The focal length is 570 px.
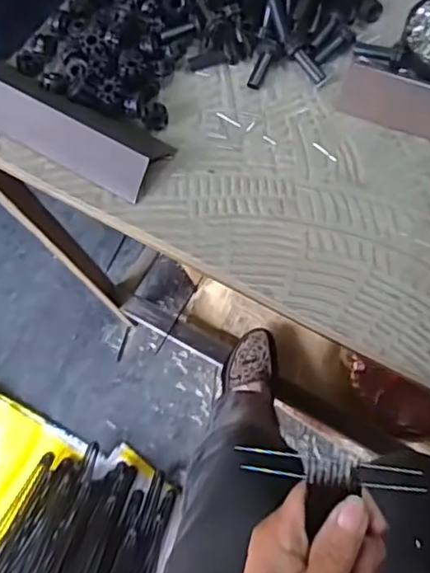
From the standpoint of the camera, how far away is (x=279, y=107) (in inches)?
15.82

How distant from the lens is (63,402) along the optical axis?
3.981 feet

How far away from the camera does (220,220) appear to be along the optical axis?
378 millimetres

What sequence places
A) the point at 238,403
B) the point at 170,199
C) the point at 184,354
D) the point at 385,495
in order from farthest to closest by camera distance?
the point at 184,354 > the point at 238,403 > the point at 385,495 > the point at 170,199

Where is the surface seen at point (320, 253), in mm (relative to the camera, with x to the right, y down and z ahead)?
(69, -23, 363)

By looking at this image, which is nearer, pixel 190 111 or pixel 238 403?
pixel 190 111

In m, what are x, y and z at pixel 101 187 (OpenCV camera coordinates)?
(-0.077, -0.070, 0.392)

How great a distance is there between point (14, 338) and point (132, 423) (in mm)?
314

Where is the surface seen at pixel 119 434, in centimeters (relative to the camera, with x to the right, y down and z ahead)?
(-17.7, 27.4, 116.0)

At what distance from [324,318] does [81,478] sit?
88.7 centimetres

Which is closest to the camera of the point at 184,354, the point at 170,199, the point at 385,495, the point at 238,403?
the point at 170,199

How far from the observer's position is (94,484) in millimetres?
1109

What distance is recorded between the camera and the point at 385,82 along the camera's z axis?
0.38 meters

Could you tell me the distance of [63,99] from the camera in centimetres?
40.6

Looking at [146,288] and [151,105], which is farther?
[146,288]

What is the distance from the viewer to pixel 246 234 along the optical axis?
372 mm

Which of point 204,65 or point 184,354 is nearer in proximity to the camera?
point 204,65

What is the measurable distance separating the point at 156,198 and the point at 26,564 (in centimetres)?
91.0

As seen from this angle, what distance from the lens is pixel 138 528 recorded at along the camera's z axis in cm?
107.4

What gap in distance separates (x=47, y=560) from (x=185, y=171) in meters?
0.90

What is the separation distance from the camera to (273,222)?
14.68 inches

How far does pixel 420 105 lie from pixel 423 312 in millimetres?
148

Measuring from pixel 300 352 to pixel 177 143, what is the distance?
71.0 cm
